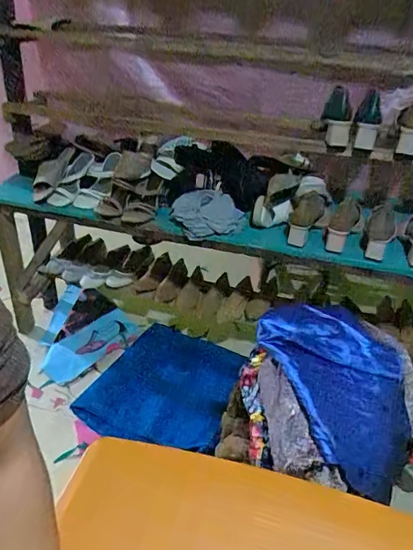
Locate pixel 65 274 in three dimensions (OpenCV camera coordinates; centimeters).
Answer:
(-51.3, -0.1, 156.9)

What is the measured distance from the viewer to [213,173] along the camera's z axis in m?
1.336

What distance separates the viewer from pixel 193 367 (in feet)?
5.158

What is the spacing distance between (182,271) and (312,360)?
92.1 centimetres

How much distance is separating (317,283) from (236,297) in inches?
18.97

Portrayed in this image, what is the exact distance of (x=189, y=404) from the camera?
1455 millimetres

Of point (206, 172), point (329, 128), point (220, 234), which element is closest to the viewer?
point (329, 128)

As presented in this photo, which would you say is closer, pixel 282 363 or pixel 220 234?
pixel 282 363

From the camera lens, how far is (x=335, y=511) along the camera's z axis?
0.509 meters

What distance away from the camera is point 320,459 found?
2.374 feet

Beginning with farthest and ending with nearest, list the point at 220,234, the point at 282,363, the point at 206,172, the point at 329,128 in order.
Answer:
1. the point at 206,172
2. the point at 220,234
3. the point at 329,128
4. the point at 282,363

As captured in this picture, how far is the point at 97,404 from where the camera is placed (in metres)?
1.461

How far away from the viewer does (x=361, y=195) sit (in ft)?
4.341

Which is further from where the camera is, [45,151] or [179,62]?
[45,151]

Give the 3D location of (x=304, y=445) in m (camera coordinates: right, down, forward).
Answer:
(0.166, 0.288, 0.732)

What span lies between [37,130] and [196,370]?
0.975 meters

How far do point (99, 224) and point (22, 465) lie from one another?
1.044 m

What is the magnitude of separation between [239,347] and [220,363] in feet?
0.409

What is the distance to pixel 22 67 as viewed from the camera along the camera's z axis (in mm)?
1378

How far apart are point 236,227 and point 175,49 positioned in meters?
0.523

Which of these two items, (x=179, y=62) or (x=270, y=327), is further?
(x=179, y=62)

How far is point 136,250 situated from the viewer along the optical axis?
1.665m

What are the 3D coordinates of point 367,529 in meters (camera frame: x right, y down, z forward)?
(0.183, 0.290, 0.492)
